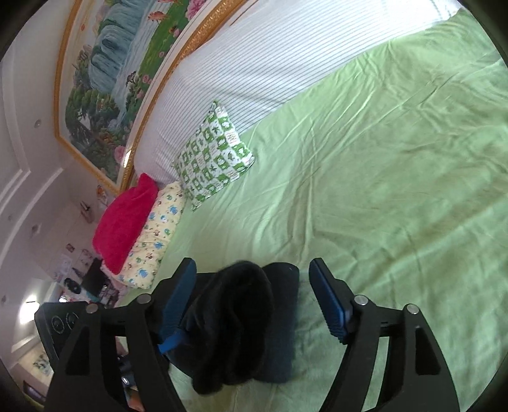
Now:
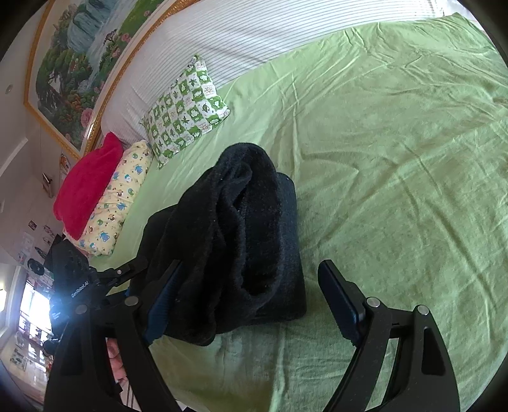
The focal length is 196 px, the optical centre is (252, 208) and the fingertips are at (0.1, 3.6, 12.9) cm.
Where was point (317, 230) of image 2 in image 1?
[312, 316]
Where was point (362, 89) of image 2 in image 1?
[376, 145]
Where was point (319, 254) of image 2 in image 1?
[309, 338]
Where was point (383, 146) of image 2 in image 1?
[385, 233]
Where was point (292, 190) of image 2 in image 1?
[294, 277]
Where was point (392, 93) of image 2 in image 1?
[407, 150]
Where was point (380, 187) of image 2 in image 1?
[370, 285]
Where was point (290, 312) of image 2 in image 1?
[279, 378]
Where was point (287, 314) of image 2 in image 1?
[277, 379]
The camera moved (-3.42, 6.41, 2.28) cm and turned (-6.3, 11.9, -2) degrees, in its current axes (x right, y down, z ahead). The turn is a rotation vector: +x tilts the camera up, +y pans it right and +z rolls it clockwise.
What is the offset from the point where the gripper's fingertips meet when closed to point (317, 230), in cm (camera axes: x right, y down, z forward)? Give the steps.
Match in image 1: (312, 316)
Lens distortion: too large to triangulate
Depth ≈ 14.7 cm
Right of the camera ≈ 5.2 cm
Down from the camera ≈ 1.7 cm
Offset = (right, down, depth) - fingertips = (5.2, 1.7, 14.7) - (0.1, 3.6, 12.9) = (5.1, -1.9, 1.8) cm
Between the fingers? no
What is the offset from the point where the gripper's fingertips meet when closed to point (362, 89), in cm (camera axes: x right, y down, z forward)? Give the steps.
Match in image 1: (376, 145)
Lens distortion: too large to triangulate
Depth ≈ 20.1 cm
Right of the camera ≈ 15.3 cm
Down from the camera ≈ -16.5 cm
Offset = (right, down, depth) - fingertips = (15.3, -16.5, 20.1) - (0.1, 3.6, 12.9) = (15.2, -20.1, 7.2) cm
Between the fingers? no
